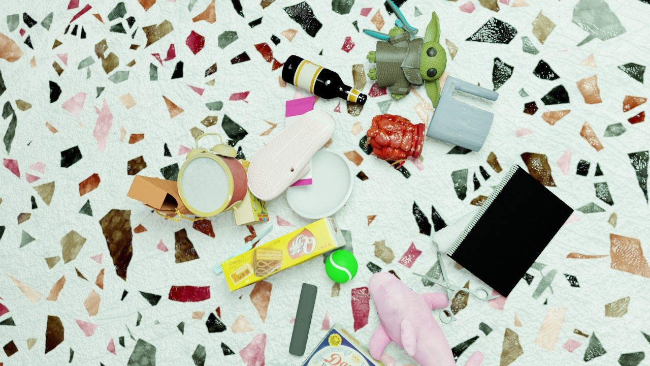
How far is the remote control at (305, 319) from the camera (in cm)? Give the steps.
Opposite edges: (310, 284), (295, 355)
Real size across the view ≈ 14.9 cm
Size in the image = sqrt((310 - 295)^2 + (355 - 284)^2) = 73 px
Focal length ≈ 470 px
Distance = focal length * real size / size in the image = 470 * 14.9 / 73 = 95.9 cm
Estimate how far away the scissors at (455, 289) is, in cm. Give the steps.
Opposite edges: (413, 273), (499, 296)
Real size across the view ≈ 16.9 cm
Size in the image = sqrt((499 - 413)^2 + (296 - 273)^2) = 89 px
Distance = focal length * real size / size in the image = 470 * 16.9 / 89 = 89.2 cm
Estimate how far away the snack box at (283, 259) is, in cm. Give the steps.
Opposite edges: (225, 278), (341, 230)
Real size across the view ≈ 24.9 cm
Size in the image = sqrt((341 - 225)^2 + (278 - 230)^2) = 126 px
Distance = focal length * real size / size in the image = 470 * 24.9 / 126 = 92.9 cm
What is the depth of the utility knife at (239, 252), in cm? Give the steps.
Opposite edges: (214, 272), (272, 227)
Real size across the view ≈ 15.7 cm
Size in the image = sqrt((272 - 214)^2 + (272 - 227)^2) = 73 px
Distance = focal length * real size / size in the image = 470 * 15.7 / 73 = 101.1 cm
